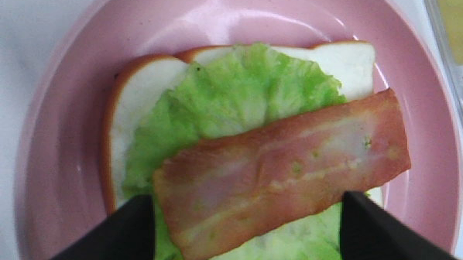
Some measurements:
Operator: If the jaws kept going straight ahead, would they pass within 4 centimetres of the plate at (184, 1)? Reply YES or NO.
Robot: NO
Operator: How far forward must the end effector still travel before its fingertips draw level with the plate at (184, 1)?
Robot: about 70 millimetres
